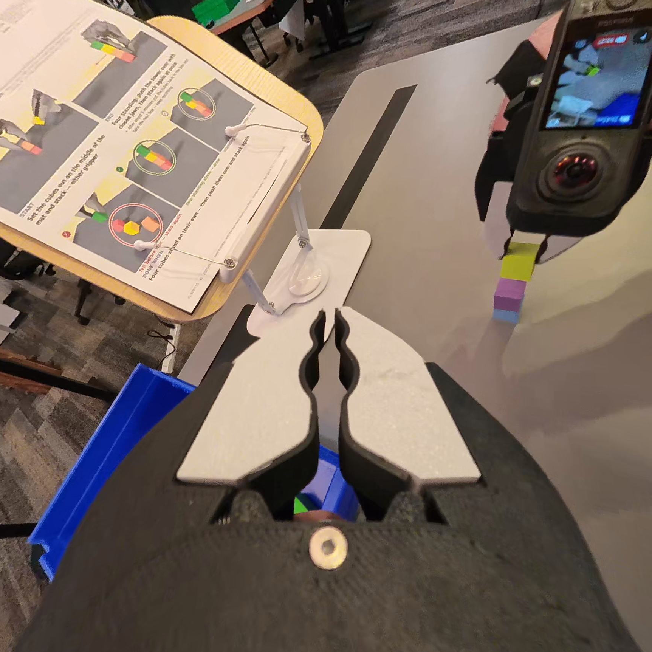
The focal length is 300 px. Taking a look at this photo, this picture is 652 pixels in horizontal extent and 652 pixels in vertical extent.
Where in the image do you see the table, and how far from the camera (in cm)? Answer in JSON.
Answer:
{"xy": [420, 169], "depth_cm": 53.2}

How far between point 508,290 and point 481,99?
43.8cm

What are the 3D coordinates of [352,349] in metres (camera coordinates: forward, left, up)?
(0.100, -0.009, -0.008)

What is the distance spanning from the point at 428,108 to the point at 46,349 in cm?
313.6

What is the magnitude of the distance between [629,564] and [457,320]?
0.25m

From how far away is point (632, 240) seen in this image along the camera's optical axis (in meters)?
0.33

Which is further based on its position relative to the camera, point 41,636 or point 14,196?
point 14,196

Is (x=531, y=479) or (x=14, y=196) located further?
(x=14, y=196)

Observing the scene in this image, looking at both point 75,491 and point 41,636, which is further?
point 75,491

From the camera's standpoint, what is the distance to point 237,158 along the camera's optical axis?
14.47 inches

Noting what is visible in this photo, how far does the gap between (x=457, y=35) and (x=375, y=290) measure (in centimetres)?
259.2

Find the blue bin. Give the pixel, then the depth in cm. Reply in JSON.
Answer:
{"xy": [98, 445], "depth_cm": 36.1}

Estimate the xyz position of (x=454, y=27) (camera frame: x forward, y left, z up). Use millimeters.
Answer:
(2139, -879, 2026)

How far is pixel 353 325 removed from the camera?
0.369 ft

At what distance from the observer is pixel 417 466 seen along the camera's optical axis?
0.06 m

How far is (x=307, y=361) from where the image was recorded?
0.312 feet

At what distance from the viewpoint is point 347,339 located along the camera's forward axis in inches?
4.12

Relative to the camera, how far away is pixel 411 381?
0.09 meters

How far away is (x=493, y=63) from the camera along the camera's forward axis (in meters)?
0.58
